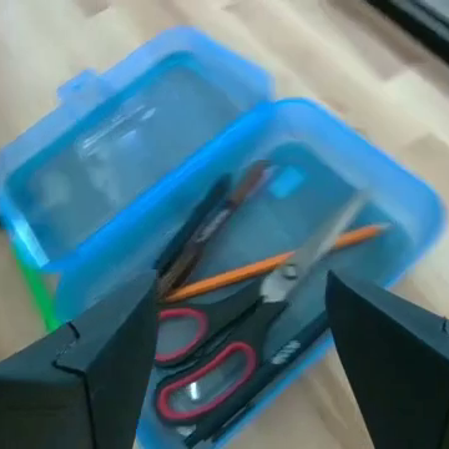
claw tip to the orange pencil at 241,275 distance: 6.1 in
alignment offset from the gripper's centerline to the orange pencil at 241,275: right: 0.3 in and down: 2.7 in
